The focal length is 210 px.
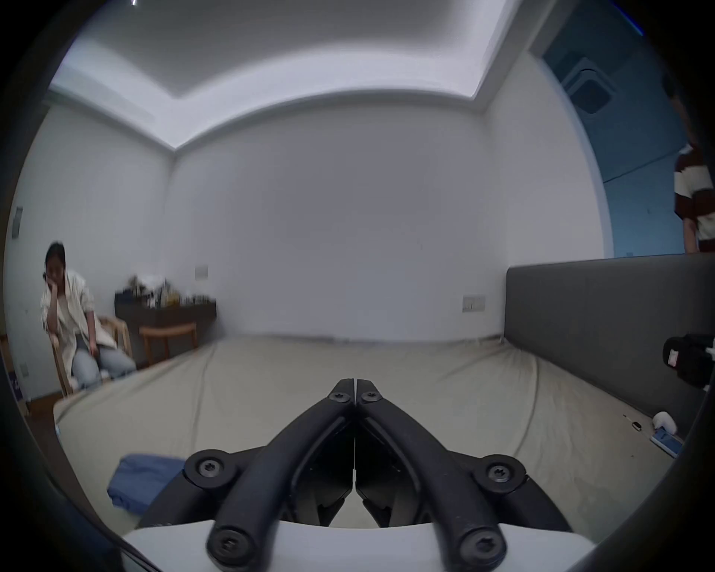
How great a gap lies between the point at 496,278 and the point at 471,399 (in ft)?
3.297

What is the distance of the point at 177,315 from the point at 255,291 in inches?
24.88

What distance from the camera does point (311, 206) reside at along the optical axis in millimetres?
1421

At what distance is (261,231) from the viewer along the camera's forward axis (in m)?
1.469

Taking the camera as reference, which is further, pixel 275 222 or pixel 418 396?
pixel 275 222

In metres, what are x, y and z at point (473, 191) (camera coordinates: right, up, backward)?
(0.836, 0.696, -1.294)

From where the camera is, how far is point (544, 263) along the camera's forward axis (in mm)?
893

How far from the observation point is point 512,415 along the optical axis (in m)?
0.470

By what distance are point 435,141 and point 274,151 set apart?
1.292m

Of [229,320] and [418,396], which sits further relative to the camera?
[229,320]

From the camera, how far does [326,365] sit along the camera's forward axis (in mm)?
991

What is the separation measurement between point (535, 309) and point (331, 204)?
4.770 ft

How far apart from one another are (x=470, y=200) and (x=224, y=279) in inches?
78.15

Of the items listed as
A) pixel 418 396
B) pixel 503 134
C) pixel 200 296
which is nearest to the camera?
pixel 418 396

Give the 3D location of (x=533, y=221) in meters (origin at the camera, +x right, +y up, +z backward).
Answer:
(1.065, 0.399, -0.958)

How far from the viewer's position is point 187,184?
1562mm

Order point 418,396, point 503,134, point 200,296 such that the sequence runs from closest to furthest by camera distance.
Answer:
point 418,396, point 503,134, point 200,296

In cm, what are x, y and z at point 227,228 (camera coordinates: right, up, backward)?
(-108.1, 48.4, -150.6)

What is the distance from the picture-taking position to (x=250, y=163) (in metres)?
1.468

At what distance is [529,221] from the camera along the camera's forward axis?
39.40 inches

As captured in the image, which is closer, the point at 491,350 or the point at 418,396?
the point at 418,396

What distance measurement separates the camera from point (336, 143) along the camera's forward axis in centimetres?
138.4

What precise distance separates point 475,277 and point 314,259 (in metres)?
1.118
